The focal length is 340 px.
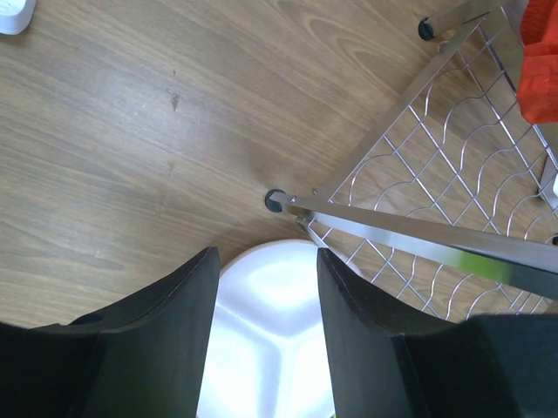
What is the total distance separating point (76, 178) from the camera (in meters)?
0.287

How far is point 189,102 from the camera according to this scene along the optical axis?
0.309m

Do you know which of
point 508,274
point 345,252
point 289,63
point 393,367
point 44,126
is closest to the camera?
point 393,367

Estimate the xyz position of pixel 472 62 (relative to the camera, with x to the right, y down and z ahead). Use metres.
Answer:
(0.231, -0.182, 0.408)

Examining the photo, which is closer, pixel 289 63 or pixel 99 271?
pixel 99 271

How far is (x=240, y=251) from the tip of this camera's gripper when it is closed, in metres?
0.200

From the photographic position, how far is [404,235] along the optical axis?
0.156m

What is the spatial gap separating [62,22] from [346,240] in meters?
0.329

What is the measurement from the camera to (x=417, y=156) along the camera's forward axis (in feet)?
1.321

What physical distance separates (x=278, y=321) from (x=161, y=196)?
0.544ft

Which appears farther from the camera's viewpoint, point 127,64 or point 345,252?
point 345,252

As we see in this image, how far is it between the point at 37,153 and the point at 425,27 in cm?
40.4

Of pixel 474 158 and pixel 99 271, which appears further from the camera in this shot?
pixel 474 158

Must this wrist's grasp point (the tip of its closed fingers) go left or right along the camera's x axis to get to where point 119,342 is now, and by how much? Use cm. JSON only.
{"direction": "left", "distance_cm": 2.2}

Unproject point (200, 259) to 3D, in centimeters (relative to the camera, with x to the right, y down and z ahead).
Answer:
(-3.0, 1.7, 12.8)

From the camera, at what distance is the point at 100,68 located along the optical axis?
0.282 metres

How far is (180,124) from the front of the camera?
30.9 cm

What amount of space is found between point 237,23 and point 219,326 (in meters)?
0.286

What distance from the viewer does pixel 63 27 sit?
269 millimetres

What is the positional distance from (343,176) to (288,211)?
64 mm

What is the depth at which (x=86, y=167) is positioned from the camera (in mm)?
289

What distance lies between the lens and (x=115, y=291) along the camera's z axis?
0.310m

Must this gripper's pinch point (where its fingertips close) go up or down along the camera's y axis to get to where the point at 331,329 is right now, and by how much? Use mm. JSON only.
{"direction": "down", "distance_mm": 18}

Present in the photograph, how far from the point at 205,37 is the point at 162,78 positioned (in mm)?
54

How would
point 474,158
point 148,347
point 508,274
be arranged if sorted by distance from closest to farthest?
point 148,347 < point 508,274 < point 474,158

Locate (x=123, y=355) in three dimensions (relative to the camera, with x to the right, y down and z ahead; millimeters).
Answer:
(-29, 26, 61)

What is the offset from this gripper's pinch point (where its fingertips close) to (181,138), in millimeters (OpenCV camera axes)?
(-85, -87, 162)
